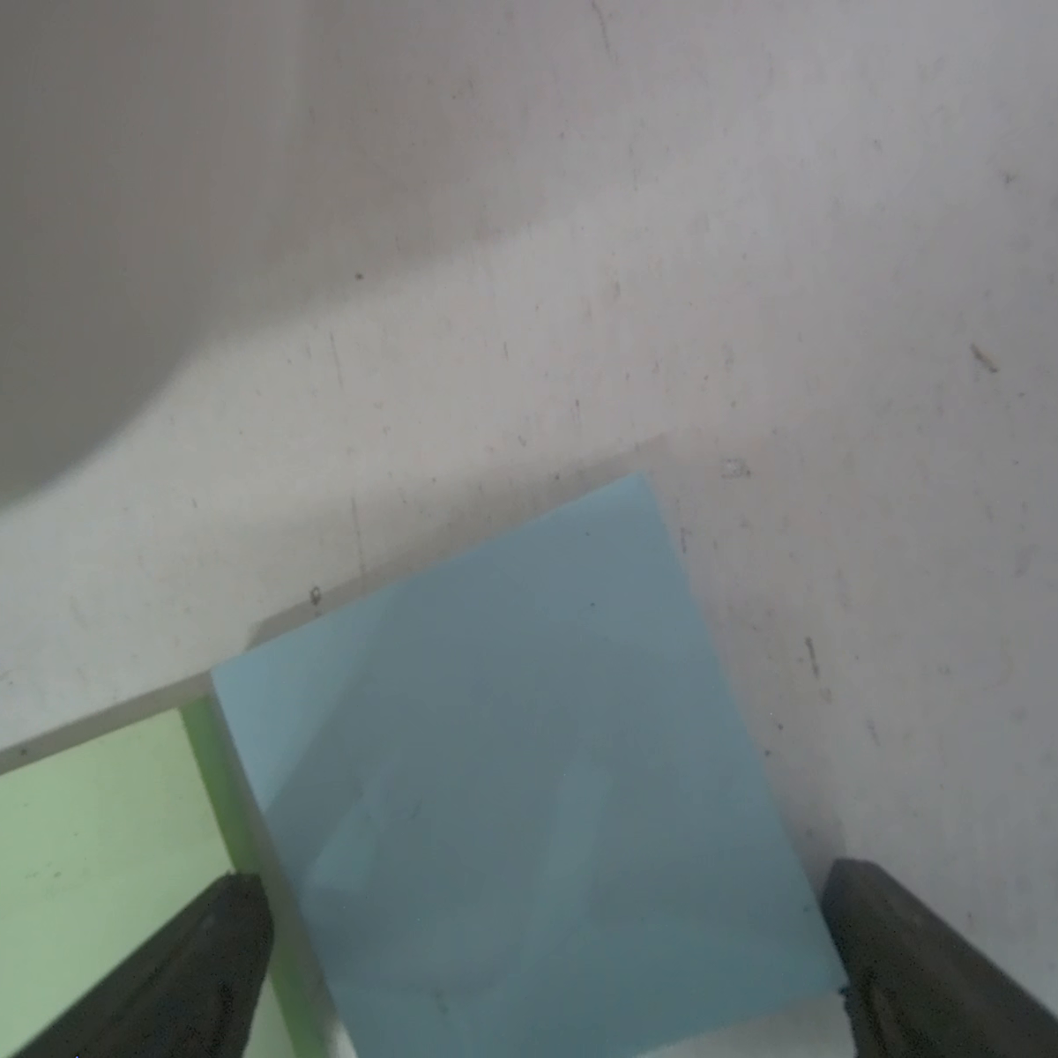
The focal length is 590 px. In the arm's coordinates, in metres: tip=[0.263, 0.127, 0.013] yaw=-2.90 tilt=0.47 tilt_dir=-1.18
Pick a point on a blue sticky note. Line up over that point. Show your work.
Blue sticky note: at (517, 753)
Where the gripper would land: (527, 889)
Gap right in the picture ≈ -0.001 m
Gap up in the picture ≈ 0.021 m
Picture right, in the arm's axes = (cos(yaw), sin(yaw)) = (cos(-2.90), sin(-2.90)) = (-0.971, -0.239)
Picture up, in the arm's axes = (-sin(yaw), cos(yaw)) = (0.239, -0.971)
Move = gap right × picture right + gap up × picture up = -0.001 × (-0.971, -0.239) + 0.021 × (0.239, -0.971) = (0.006, -0.020) m
Target = tip + move = (0.263, 0.127) + (0.006, -0.020) = (0.269, 0.107) m
Distance to move = √(0.006² + (-0.020)²) = 0.021 m
Lined up before moving (within 0.02 m)? 0.021 ≥ 0.02, so no
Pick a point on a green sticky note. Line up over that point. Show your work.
Green sticky note: at (4, 917)
Where the gripper would land: (527, 889)
Gap right in the picture ≈ -0.091 m
Gap up in the picture ≈ -0.010 m
Picture right, in the arm's axes = (cos(yaw), sin(yaw)) = (cos(-2.90), sin(-2.90)) = (-0.971, -0.239)
Picture up, in the arm's axes = (-sin(yaw), cos(yaw)) = (0.239, -0.971)
Move = gap right × picture right + gap up × picture up = -0.091 × (-0.971, -0.239) + (-0.010) × (0.239, -0.971) = (0.086, 0.031) m
Target = tip + move = (0.263, 0.127) + (0.086, 0.031) = (0.349, 0.158) m
Distance to move = √(0.086² + 0.031²) = 0.091 m
Lined up before moving (within 0.02 m)? 0.091 ≥ 0.02, so no
